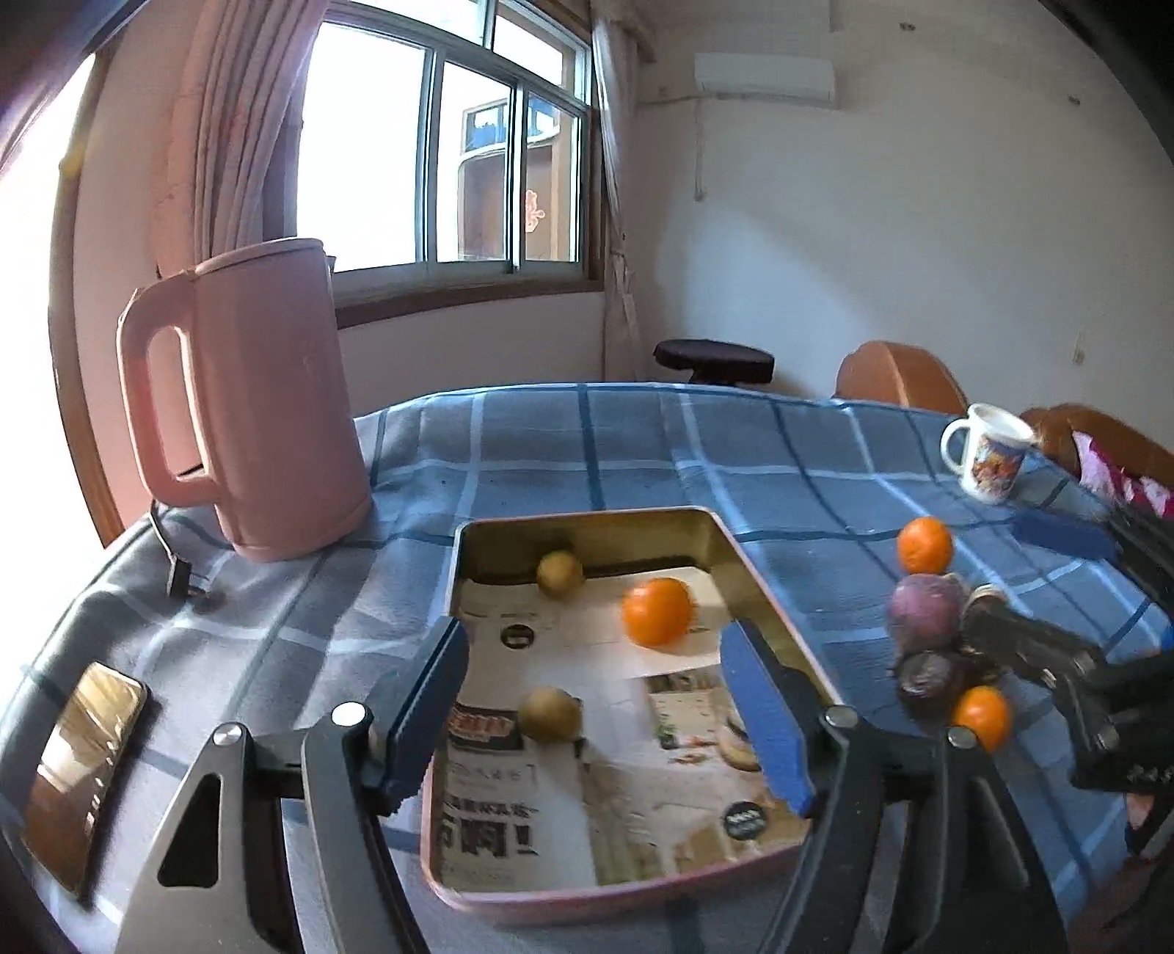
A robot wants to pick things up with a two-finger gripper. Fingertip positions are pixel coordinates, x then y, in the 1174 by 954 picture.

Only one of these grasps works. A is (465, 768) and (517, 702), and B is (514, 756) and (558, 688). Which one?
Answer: B

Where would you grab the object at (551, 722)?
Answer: [[538, 779], [561, 679]]

